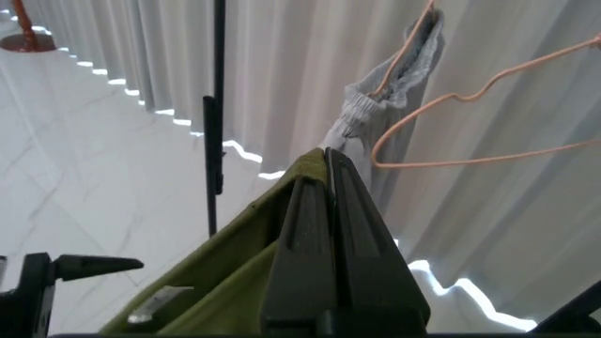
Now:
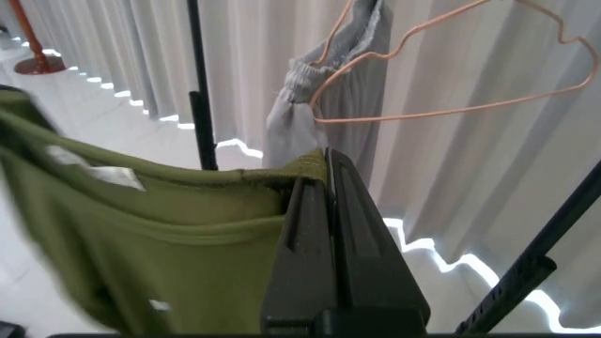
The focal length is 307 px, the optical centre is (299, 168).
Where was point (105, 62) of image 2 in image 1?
[100, 47]
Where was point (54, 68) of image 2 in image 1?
[43, 47]
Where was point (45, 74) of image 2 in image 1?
[33, 53]
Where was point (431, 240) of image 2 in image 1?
[426, 262]
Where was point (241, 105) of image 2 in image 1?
[243, 107]
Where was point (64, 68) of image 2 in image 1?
[54, 48]
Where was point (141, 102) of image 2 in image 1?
[137, 92]
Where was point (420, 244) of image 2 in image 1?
[416, 265]
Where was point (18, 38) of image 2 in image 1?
[7, 11]
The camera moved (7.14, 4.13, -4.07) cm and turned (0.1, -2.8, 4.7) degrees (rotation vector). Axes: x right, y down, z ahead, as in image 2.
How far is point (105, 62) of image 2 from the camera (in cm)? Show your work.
Same point in image 1: (100, 47)
Lens distortion: small
Without the rotation = (100, 47) rotated by (-0.1, 2.8, -4.7) degrees = (112, 67)
Disparity in x = 112 − 105 = 7 px, too small to triangulate
Depth ≈ 200.1 cm
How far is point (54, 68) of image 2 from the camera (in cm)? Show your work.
Same point in image 1: (43, 47)
Lens distortion: small
Without the rotation = (43, 47) rotated by (-0.1, 2.8, -4.7) degrees = (59, 72)
Disparity in x = 59 − 54 = 5 px, too small to triangulate
Depth ≈ 232.5 cm
